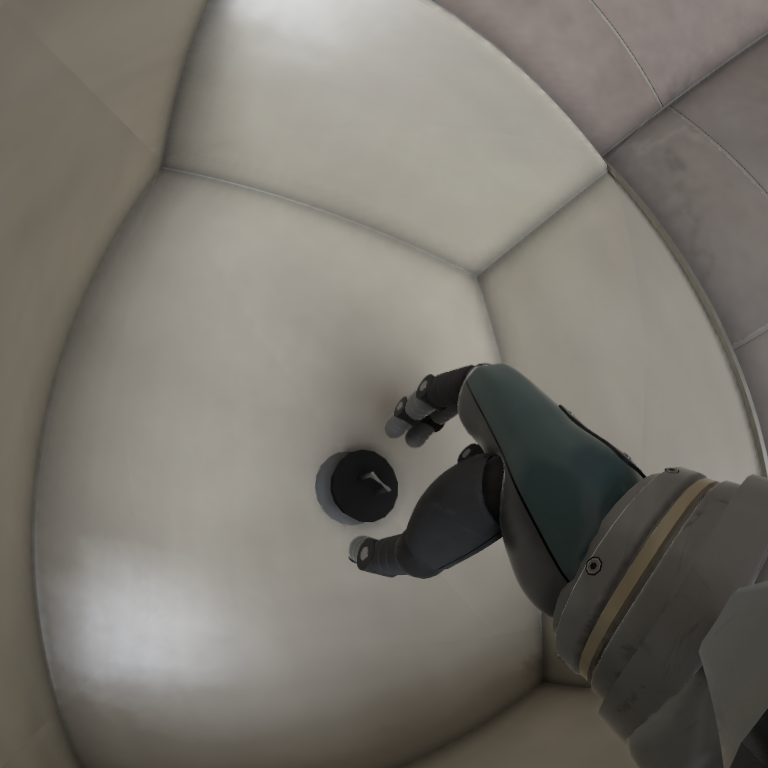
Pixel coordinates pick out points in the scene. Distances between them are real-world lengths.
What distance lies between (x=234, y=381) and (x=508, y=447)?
0.629 feet

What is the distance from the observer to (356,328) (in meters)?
0.30

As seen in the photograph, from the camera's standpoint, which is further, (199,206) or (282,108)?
(199,206)

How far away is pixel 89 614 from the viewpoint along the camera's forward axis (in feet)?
0.34

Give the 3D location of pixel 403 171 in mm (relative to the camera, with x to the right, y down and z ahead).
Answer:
(21, -226, 303)

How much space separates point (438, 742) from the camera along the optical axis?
164 millimetres

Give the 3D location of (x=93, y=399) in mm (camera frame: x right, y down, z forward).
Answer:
(-187, 10, 156)

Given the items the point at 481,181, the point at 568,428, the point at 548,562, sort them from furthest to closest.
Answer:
the point at 481,181
the point at 568,428
the point at 548,562

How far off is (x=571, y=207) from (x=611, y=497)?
0.41 metres

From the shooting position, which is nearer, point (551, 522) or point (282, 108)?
point (551, 522)

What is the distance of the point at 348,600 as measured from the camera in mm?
197

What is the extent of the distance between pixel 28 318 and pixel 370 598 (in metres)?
0.28

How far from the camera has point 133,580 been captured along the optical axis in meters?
0.13

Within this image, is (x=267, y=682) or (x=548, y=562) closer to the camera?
(x=548, y=562)

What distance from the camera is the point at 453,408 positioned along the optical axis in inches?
7.70

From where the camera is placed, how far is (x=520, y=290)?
395 millimetres

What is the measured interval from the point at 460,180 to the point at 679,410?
32.3cm

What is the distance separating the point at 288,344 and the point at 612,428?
1.012ft

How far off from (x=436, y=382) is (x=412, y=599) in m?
0.18

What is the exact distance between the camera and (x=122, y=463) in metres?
0.15

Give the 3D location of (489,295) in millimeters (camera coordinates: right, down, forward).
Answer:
(149, -125, 442)

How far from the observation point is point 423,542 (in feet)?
0.34

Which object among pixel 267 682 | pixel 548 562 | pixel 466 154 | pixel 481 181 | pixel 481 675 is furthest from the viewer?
pixel 481 181
